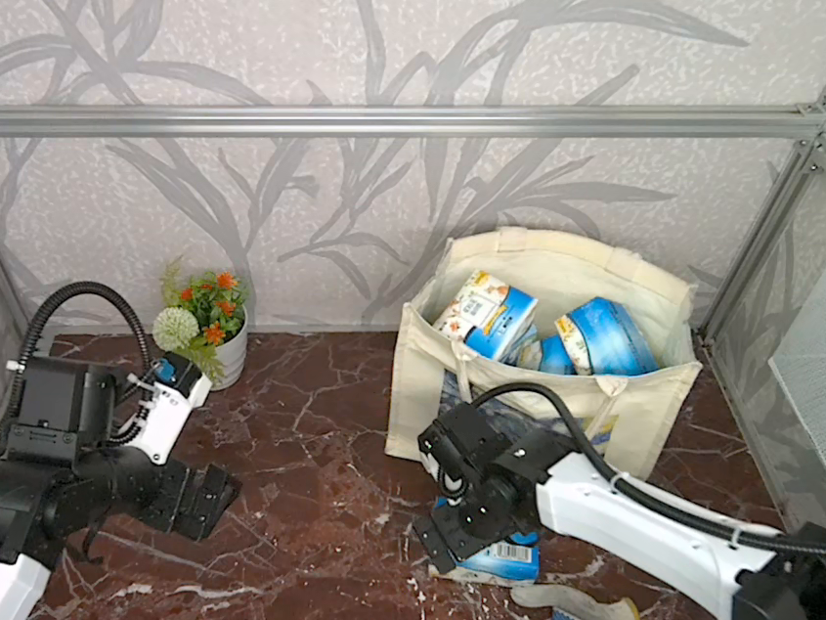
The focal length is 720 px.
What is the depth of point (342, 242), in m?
1.141
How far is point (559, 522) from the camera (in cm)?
60.4
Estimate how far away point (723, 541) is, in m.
0.500
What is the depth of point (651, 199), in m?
1.086
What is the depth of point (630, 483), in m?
0.568
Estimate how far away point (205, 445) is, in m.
1.088
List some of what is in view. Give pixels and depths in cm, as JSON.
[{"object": "artificial green flower plant", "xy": [198, 317], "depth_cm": 105.5}]
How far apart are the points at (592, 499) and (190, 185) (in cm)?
75.0
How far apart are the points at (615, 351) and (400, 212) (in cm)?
40.0
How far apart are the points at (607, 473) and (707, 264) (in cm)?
76.6
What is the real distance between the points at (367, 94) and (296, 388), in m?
0.449
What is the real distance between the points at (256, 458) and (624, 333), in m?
0.537
